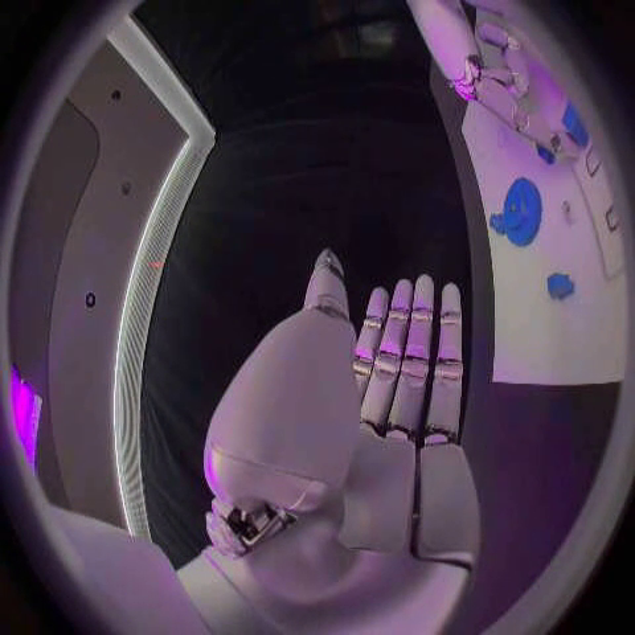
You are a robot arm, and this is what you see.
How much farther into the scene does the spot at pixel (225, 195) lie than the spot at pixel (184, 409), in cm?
About 18.3 centimeters.
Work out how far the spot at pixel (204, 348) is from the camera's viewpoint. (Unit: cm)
About 69.8 centimeters.
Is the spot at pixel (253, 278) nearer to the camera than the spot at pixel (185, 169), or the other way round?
The spot at pixel (253, 278).
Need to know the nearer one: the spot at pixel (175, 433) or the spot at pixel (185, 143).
The spot at pixel (175, 433).
